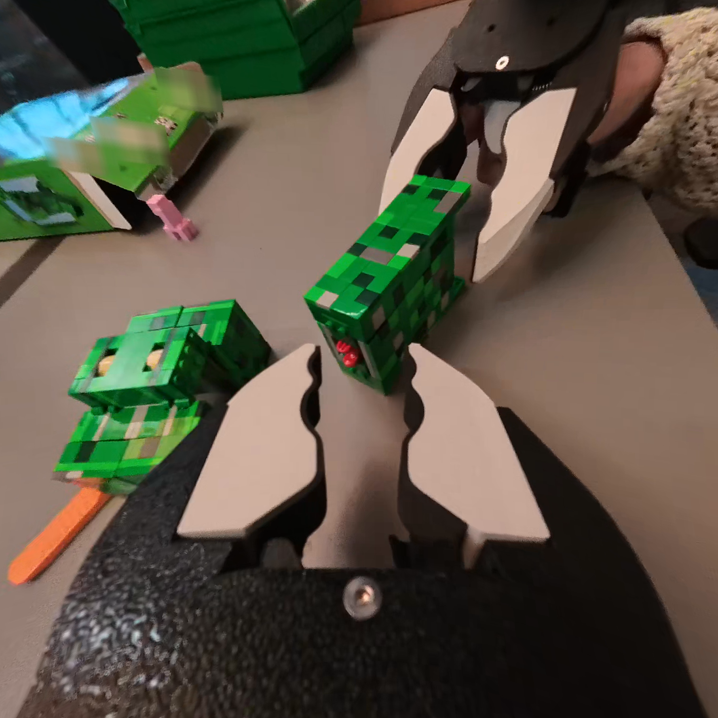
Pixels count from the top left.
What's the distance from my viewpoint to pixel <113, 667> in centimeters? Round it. 4 cm.
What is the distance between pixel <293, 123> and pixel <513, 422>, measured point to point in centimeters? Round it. 49 cm.
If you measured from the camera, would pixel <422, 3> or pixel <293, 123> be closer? Pixel <293, 123>.
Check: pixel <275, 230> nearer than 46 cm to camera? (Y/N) Y.
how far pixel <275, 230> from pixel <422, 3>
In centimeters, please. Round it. 61 cm.
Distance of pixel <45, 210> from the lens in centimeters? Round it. 36 cm.
